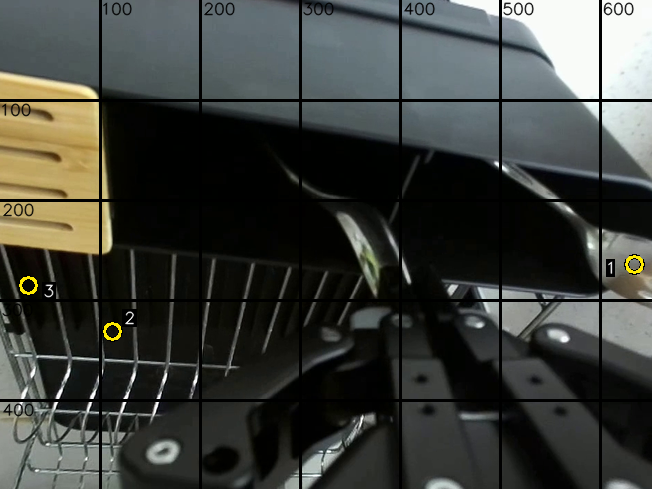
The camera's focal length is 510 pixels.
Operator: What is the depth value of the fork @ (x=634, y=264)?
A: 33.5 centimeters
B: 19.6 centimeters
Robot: B
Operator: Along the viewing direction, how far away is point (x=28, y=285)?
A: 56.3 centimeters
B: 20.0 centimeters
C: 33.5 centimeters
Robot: C
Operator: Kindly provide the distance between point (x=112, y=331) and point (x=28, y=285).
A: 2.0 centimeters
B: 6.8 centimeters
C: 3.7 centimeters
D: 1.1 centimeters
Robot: B
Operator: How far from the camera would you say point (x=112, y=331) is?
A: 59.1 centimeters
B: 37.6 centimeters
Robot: B
